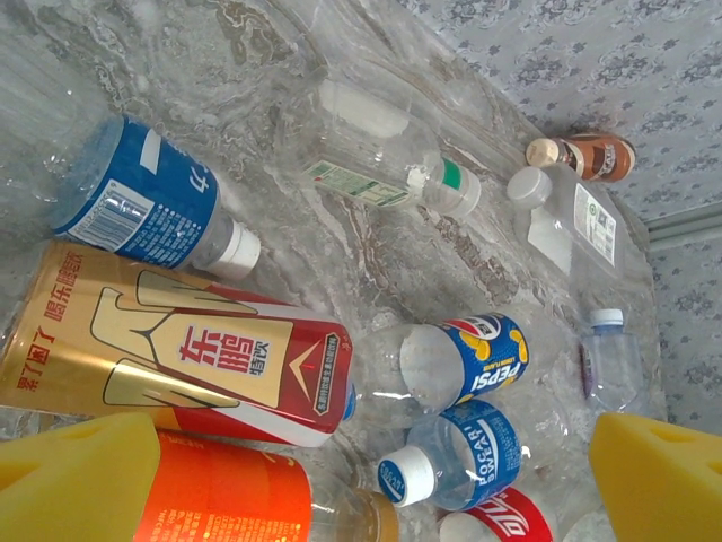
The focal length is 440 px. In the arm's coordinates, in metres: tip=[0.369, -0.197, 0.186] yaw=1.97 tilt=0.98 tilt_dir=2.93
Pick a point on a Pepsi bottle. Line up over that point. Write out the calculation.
Pepsi bottle: pixel (474, 355)
Spot straight below the gripper: (190, 424)
Gap right in the picture ≈ 0.174 m
Gap up in the picture ≈ 0.039 m
Picture right, in the arm's axes = (cos(yaw), sin(yaw)) = (cos(1.97), sin(1.97)) = (-0.389, 0.921)
Picture up, in the arm's axes = (-sin(yaw), cos(yaw)) = (-0.921, -0.389)
Move = gap right × picture right + gap up × picture up = 0.174 × (-0.389, 0.921) + 0.039 × (-0.921, -0.389) = (-0.104, 0.145) m
Goal = tip + move = (0.369, -0.197) + (-0.104, 0.145) = (0.265, -0.052) m
Distance to move = √((-0.104)² + 0.145²) = 0.178 m
Already lined up (within 0.02 m)? 0.178 ≥ 0.02, so no
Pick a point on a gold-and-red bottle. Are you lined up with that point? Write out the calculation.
Gold-and-red bottle: pixel (192, 363)
Spot straight below the gripper: (190, 424)
Gap right in the picture ≈ -0.006 m
Gap up in the picture ≈ 0.023 m
Picture right, in the arm's axes = (cos(yaw), sin(yaw)) = (cos(1.97), sin(1.97)) = (-0.389, 0.921)
Picture up, in the arm's axes = (-sin(yaw), cos(yaw)) = (-0.921, -0.389)
Move = gap right × picture right + gap up × picture up = -0.006 × (-0.389, 0.921) + 0.023 × (-0.921, -0.389) = (-0.019, -0.014) m
Goal = tip + move = (0.369, -0.197) + (-0.019, -0.014) = (0.350, -0.211) m
Distance to move = √((-0.019)² + (-0.014)²) = 0.024 m
Lined up (within 0.02 m)? 0.024 ≥ 0.02, so no
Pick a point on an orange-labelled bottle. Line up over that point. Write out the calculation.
Orange-labelled bottle: pixel (226, 497)
Spot straight below the gripper: (190, 424)
Gap right in the picture ≈ 0.015 m
Gap up in the picture ≈ -0.028 m
Picture right, in the arm's axes = (cos(yaw), sin(yaw)) = (cos(1.97), sin(1.97)) = (-0.389, 0.921)
Picture up, in the arm's axes = (-sin(yaw), cos(yaw)) = (-0.921, -0.389)
Move = gap right × picture right + gap up × picture up = 0.015 × (-0.389, 0.921) + (-0.028) × (-0.921, -0.389) = (0.020, 0.025) m
Goal = tip + move = (0.369, -0.197) + (0.020, 0.025) = (0.389, -0.172) m
Distance to move = √(0.020² + 0.025²) = 0.032 m
Already lined up (within 0.02 m)? 0.032 ≥ 0.02, so no
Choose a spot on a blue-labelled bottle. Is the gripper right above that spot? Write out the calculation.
Blue-labelled bottle: pixel (141, 203)
Spot straight below the gripper: (190, 424)
Gap right in the picture ≈ -0.032 m
Gap up in the picture ≈ 0.084 m
Picture right, in the arm's axes = (cos(yaw), sin(yaw)) = (cos(1.97), sin(1.97)) = (-0.389, 0.921)
Picture up, in the arm's axes = (-sin(yaw), cos(yaw)) = (-0.921, -0.389)
Move = gap right × picture right + gap up × picture up = -0.032 × (-0.389, 0.921) + 0.084 × (-0.921, -0.389) = (-0.065, -0.062) m
Goal = tip + move = (0.369, -0.197) + (-0.065, -0.062) = (0.304, -0.259) m
Distance to move = √((-0.065)² + (-0.062)²) = 0.090 m
Lined up (within 0.02 m)? 0.090 ≥ 0.02, so no
